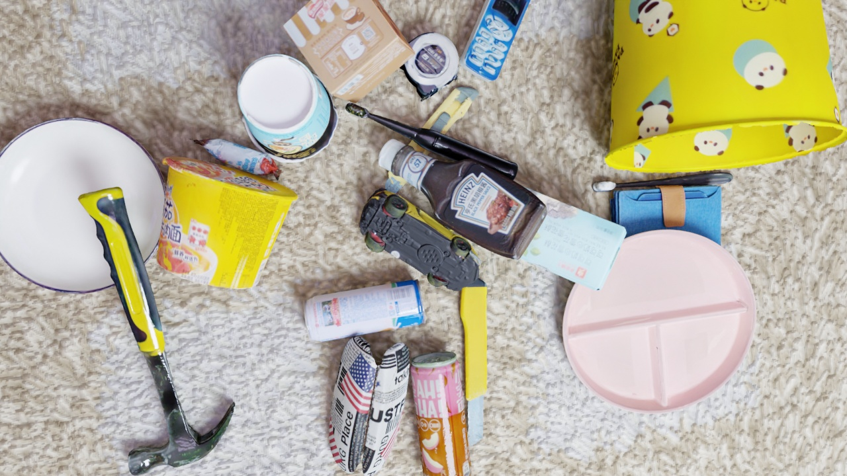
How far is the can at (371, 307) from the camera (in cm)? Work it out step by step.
Opposite edges: (305, 321), (421, 301)
Real span ~ 13.6 cm
Span in pixels = sqrt((421 - 305)**2 + (321 - 301)**2) = 118 px
Focal length ~ 610 px
Distance = focal length * real span / span in pixels = 610 * 13.6 / 118 = 70.3 cm
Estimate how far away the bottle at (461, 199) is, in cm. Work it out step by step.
Opposite edges: (381, 147), (534, 234)
Real span ~ 19.4 cm
Span in pixels = sqrt((534 - 381)**2 + (234 - 147)**2) = 176 px
Distance = focal length * real span / span in pixels = 610 * 19.4 / 176 = 67.2 cm
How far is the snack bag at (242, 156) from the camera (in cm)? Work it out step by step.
Opposite edges: (193, 140), (281, 172)
Real span ~ 10.6 cm
Span in pixels = sqrt((281 - 193)**2 + (172 - 140)**2) = 94 px
Distance = focal length * real span / span in pixels = 610 * 10.6 / 94 = 68.8 cm
